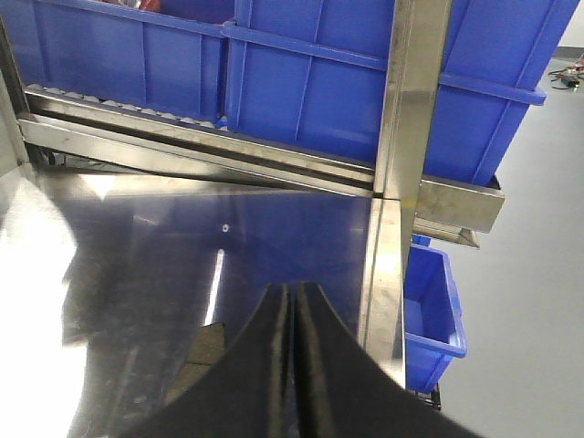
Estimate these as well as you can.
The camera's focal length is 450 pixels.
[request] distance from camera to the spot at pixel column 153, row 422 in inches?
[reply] 2.4 inches
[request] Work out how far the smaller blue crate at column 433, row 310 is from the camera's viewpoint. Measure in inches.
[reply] 48.6 inches
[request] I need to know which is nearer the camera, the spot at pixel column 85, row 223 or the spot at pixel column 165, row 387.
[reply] the spot at pixel column 165, row 387
